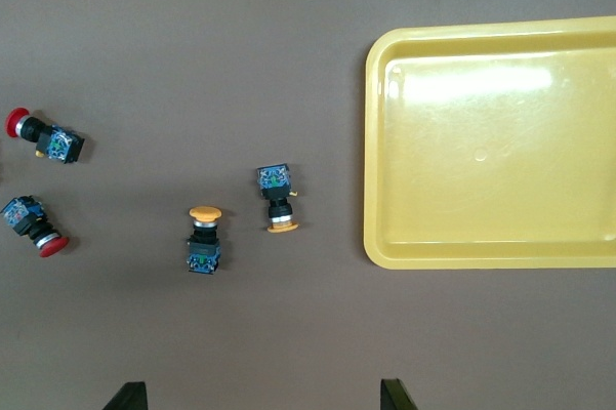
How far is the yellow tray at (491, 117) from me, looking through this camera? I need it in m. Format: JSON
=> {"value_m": 0.446}
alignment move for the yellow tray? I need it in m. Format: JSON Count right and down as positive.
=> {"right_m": 0.242, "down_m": -0.168}
